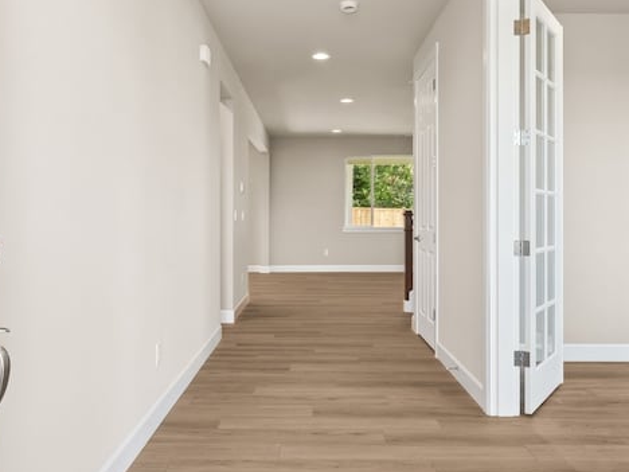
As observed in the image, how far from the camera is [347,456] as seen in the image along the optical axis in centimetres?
234

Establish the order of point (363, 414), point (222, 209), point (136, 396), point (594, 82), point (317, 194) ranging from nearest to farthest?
point (136, 396) → point (363, 414) → point (594, 82) → point (222, 209) → point (317, 194)

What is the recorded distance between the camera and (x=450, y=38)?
356 cm

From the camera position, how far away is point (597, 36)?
3.83 meters

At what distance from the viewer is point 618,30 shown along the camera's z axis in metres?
3.82

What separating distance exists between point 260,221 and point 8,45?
8730 mm

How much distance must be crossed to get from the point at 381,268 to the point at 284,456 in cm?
807

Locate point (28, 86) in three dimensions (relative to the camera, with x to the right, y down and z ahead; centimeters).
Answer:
(-75, -39, 141)

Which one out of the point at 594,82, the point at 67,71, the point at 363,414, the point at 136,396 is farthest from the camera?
the point at 594,82

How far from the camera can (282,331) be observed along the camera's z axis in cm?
499

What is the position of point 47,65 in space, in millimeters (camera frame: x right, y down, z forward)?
(-745, -476, 1501)

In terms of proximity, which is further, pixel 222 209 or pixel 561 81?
pixel 222 209

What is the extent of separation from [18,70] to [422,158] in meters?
3.62

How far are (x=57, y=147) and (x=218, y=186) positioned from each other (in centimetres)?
280

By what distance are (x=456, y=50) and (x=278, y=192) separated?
701 centimetres

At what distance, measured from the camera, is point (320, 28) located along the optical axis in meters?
4.12

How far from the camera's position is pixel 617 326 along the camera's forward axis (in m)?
3.91

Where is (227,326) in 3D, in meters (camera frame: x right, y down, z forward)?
(-0.82, 0.85, 5.18)

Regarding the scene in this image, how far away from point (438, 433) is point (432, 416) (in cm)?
23

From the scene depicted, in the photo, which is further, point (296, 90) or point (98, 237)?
point (296, 90)

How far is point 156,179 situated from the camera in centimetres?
263

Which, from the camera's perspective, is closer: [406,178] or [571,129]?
[571,129]

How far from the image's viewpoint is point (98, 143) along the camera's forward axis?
6.19ft
